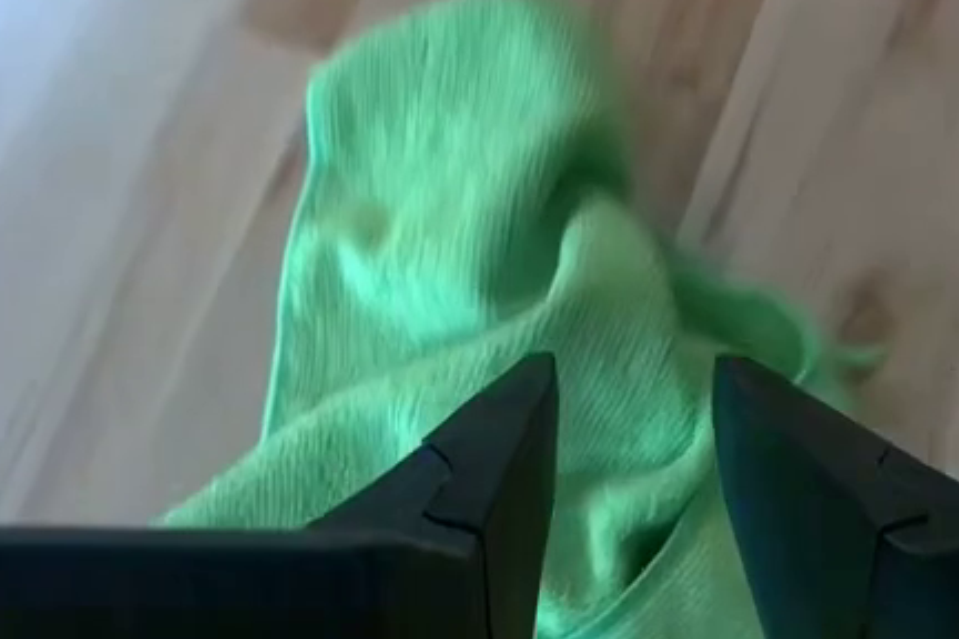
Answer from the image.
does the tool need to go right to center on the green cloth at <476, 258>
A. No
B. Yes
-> A.
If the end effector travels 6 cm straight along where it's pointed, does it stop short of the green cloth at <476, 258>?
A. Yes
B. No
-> A.
